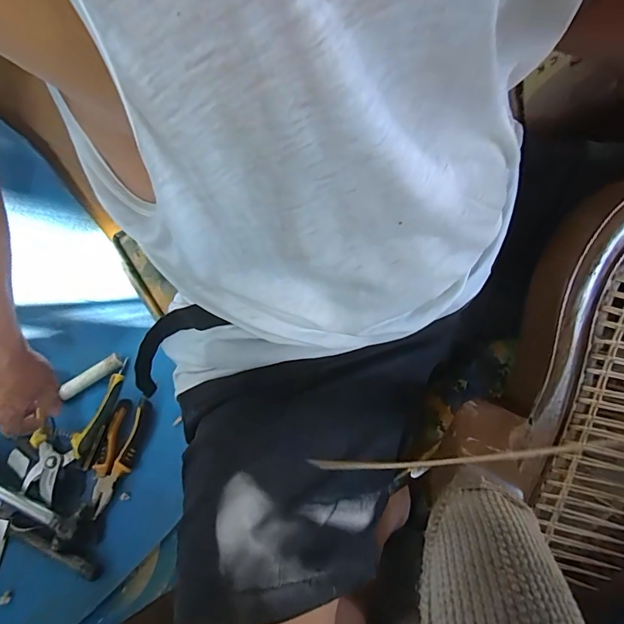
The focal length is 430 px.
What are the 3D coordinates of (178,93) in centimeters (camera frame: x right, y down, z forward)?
(-4.9, -7.9, 15.5)

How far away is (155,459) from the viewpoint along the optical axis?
620 millimetres

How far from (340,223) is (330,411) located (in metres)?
0.190

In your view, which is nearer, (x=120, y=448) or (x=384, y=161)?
(x=384, y=161)

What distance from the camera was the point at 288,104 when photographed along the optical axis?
0.165 metres

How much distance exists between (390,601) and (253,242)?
0.626m

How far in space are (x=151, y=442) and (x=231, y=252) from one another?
48.0 centimetres

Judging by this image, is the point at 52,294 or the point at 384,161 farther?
the point at 52,294

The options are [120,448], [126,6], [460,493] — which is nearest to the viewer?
[126,6]

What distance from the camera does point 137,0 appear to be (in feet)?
0.419

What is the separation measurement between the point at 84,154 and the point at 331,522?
32.6 cm

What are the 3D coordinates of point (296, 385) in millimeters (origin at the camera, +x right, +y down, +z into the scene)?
(-13, 63, 369)

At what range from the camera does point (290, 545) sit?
1.077 ft

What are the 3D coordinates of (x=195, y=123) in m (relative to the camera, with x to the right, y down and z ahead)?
(-0.046, -0.075, 0.169)

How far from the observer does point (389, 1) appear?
154 mm

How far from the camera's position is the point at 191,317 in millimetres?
360

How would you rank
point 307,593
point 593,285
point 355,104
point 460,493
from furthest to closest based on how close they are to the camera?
point 593,285, point 307,593, point 460,493, point 355,104

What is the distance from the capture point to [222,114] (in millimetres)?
168

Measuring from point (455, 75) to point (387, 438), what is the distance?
0.297 meters

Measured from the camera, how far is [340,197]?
0.698ft

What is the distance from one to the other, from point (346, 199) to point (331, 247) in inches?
1.47

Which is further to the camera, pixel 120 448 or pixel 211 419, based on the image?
pixel 120 448

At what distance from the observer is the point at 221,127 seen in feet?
0.567
